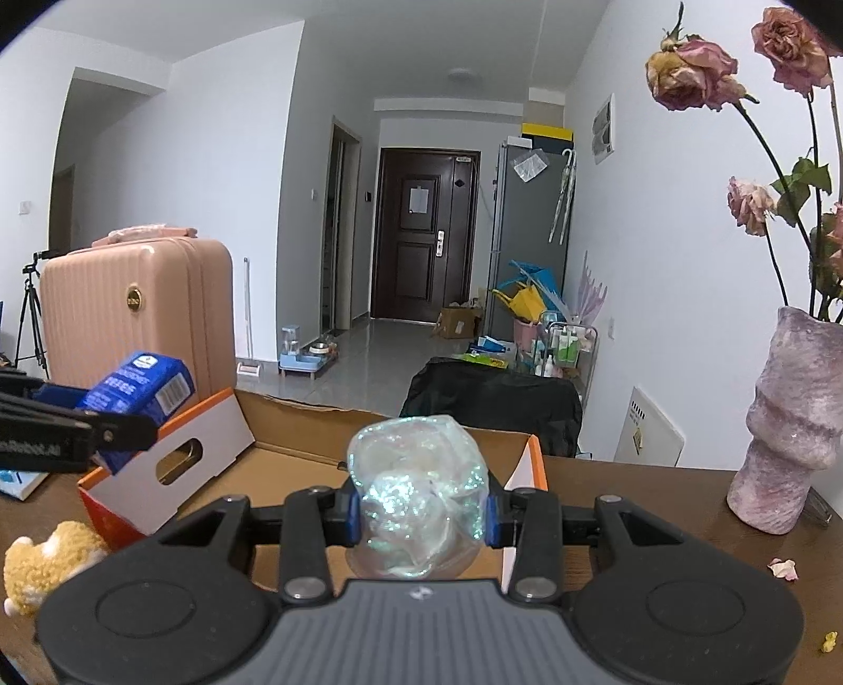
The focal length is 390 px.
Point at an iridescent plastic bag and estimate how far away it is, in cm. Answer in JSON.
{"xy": [420, 474], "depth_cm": 11.0}
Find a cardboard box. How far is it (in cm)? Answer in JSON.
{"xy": [262, 448], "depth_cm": 41.7}
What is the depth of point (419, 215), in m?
4.343
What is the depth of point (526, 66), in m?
2.479
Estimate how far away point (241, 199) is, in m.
2.353
